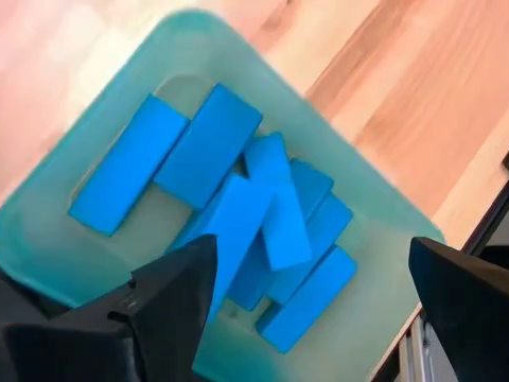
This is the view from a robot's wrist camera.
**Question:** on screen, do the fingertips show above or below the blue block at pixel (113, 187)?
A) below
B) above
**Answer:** A)

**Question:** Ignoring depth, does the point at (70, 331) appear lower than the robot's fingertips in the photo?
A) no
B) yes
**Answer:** B)

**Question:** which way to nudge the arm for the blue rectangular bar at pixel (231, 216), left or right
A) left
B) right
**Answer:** A)

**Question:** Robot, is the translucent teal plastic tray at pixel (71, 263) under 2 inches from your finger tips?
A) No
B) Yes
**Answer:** A)

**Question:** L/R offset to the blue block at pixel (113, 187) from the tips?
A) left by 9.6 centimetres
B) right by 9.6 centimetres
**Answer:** A)

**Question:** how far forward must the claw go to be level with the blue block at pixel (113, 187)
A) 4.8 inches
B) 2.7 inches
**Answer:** B)

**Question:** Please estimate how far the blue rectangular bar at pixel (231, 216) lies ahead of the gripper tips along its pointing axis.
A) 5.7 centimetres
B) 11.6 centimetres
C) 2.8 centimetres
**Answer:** A)

